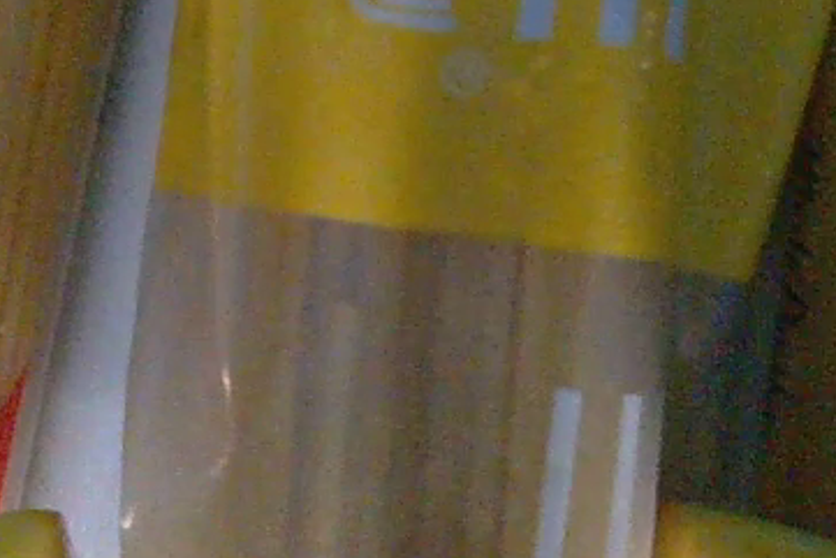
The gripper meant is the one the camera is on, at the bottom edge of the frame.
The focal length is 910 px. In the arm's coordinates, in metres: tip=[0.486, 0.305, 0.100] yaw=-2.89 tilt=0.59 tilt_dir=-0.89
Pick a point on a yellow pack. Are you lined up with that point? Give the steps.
Yellow pack: at (526, 1)
Going straight down, the gripper lands at: (357, 554)
Gap right in the picture ≈ 0.020 m
Gap up in the picture ≈ 0.052 m
Picture right, in the arm's axes = (cos(yaw), sin(yaw)) = (cos(-2.89), sin(-2.89)) = (-0.969, -0.249)
Picture up, in the arm's axes = (-sin(yaw), cos(yaw)) = (0.249, -0.969)
Move = gap right × picture right + gap up × picture up = 0.020 × (-0.969, -0.249) + 0.052 × (0.249, -0.969) = (-0.006, -0.055) m
Goal = tip + move = (0.486, 0.305) + (-0.006, -0.055) = (0.480, 0.250) m
Distance to move = √((-0.006)² + (-0.055)²) = 0.055 m
Lined up (within 0.02 m)? 0.055 ≥ 0.02, so no
